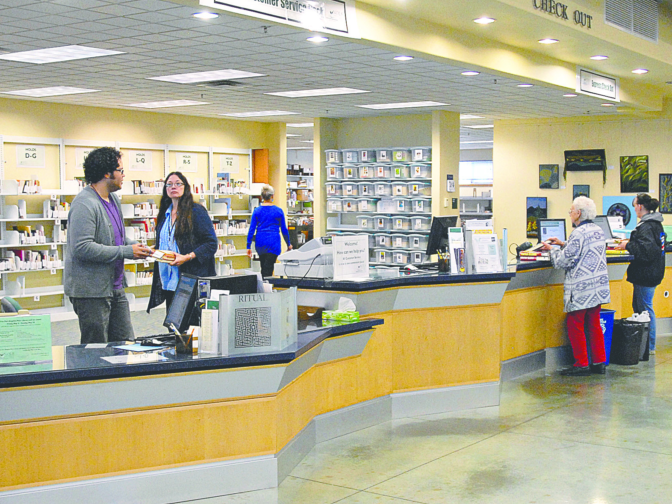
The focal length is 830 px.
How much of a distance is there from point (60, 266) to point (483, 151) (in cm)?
1815

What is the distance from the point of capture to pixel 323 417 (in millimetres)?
5360

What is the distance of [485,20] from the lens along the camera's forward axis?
24.3 feet

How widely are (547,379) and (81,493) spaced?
456cm

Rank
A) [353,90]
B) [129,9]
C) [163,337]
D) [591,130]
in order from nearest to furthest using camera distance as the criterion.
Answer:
[163,337]
[129,9]
[353,90]
[591,130]

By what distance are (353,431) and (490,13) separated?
380 centimetres

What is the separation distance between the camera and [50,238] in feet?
38.7

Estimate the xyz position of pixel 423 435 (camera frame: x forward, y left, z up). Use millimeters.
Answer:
(5540, -591, -1234)

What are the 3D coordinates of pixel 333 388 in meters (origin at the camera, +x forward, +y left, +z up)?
(5.45, 0.02, -0.90)

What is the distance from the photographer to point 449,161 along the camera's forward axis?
13312 mm

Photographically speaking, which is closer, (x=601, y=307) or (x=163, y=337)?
(x=163, y=337)

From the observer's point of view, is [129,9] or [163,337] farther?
[129,9]

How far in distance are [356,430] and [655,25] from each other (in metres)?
5.91

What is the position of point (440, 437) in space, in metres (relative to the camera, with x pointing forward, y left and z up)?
(5.47, -0.69, -1.24)

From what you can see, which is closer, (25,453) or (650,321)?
(25,453)

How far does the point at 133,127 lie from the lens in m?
12.8

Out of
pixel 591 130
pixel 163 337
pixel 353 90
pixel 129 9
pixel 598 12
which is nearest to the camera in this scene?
pixel 163 337

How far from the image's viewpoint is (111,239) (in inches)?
204

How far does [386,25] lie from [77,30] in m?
2.51

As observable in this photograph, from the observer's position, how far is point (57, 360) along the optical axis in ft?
13.6

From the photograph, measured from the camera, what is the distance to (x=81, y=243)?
4986 millimetres

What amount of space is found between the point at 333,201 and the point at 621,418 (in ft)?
29.7

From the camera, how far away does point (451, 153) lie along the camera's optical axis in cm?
1335
